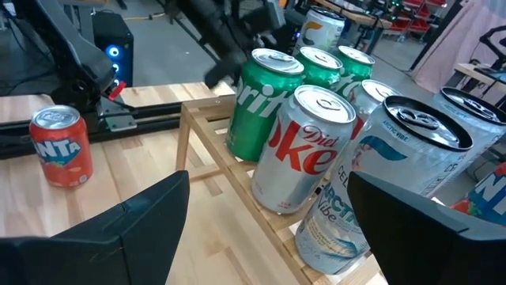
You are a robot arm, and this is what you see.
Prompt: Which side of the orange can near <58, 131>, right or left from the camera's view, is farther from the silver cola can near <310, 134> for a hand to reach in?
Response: left

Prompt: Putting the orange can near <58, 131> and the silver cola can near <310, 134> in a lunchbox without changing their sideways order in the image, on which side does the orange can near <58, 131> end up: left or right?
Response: left

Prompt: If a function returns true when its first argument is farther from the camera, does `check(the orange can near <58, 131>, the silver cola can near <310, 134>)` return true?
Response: yes

